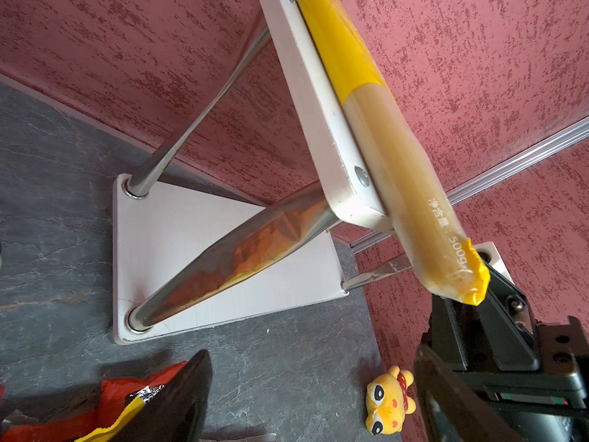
**The point at (36, 342) is it farther from camera than the point at (332, 108)? Reply YES or NO.**
YES

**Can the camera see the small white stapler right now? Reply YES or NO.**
NO

**Is the point at (383, 125) set back farther from the camera than the point at (152, 413)? Reply YES or NO.**
YES

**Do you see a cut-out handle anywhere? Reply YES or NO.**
NO

**Where in the image do you see a yellow plush toy, and how far from the camera (in cm)?**
(388, 400), 56 centimetres

